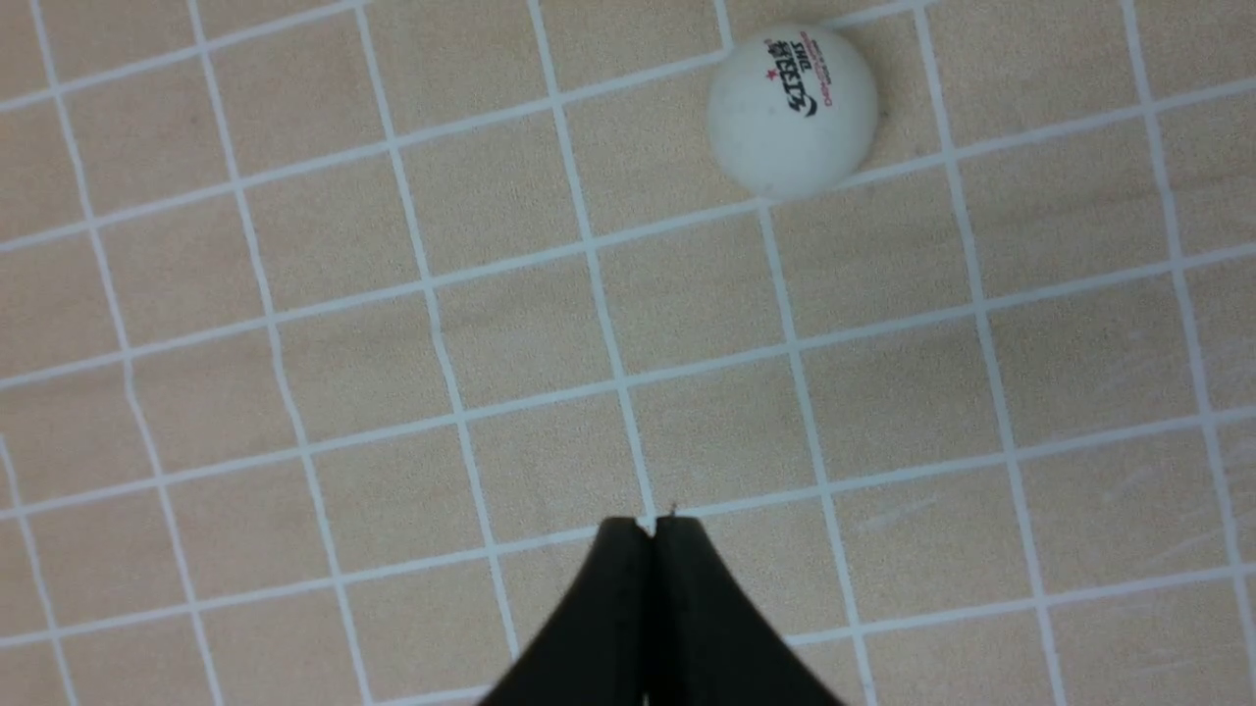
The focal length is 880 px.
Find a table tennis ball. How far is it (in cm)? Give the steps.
Location: (791, 109)
Opposite edges: (707, 111), (877, 111)
Span in the image = 877 - 707 = 170 px
Actual span ≈ 3.8 cm
Depth = focal length × actual span / span in the image = 880 × 3.8 / 170 = 19.7 cm
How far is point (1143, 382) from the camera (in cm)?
22.4
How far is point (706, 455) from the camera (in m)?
0.241
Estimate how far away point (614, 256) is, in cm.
23.9
